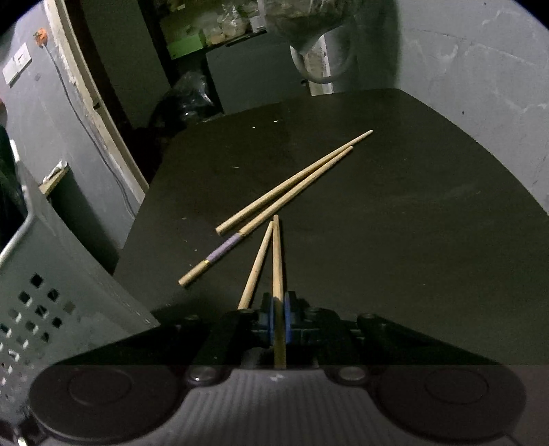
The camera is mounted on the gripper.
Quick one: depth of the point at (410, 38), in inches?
Depth: 11.9 inches.
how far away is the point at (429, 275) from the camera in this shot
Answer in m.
Roughly 0.165 metres.
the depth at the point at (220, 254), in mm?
It's 222 millimetres away.
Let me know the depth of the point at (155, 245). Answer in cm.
It's about 25.6 centimetres away.
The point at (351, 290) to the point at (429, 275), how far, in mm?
approx 62 millimetres
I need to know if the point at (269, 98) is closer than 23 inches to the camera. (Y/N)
N
